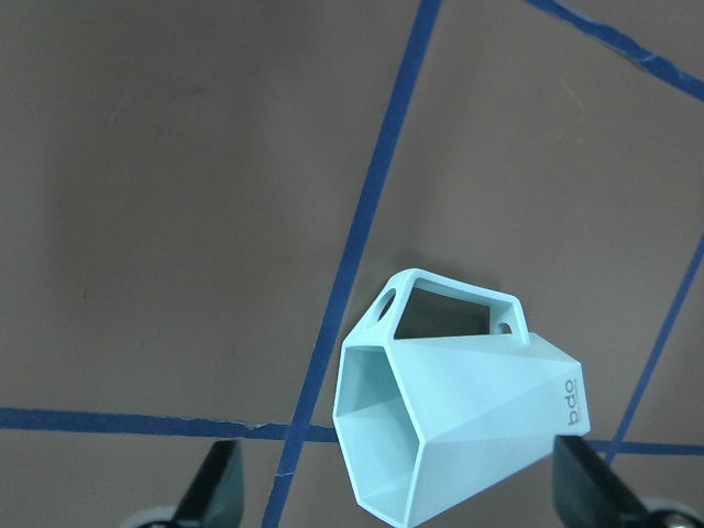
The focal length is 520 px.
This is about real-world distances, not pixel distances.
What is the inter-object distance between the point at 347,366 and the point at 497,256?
10.4cm

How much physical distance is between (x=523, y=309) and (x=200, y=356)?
0.187m

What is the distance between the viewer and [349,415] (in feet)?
0.934

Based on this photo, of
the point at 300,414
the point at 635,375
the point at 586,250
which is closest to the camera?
the point at 300,414

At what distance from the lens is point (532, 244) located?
297 millimetres

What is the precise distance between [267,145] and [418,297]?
0.115 metres

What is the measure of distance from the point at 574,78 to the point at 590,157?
0.152ft

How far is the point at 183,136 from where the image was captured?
0.690ft

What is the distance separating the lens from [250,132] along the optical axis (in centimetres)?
21.9

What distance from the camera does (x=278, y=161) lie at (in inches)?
8.97

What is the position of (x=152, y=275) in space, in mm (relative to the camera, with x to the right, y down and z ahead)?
(-91, 5, 225)

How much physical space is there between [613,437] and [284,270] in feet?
0.975

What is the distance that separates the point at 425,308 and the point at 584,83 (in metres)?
0.147

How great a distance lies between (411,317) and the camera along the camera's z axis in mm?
285

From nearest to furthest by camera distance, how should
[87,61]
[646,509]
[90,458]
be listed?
[646,509] < [87,61] < [90,458]

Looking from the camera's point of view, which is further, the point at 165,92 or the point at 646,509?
the point at 165,92

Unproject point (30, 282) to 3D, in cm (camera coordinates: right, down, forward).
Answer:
(-13.4, 0.7, 20.8)

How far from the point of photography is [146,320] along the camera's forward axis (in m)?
0.231

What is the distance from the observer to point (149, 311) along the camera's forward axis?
0.230 m

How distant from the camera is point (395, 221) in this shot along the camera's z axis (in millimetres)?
259

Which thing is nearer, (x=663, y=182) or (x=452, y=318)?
(x=452, y=318)

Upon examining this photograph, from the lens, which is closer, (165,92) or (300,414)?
(165,92)

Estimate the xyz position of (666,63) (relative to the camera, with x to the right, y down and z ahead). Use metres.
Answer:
(0.171, -0.113, 0.287)
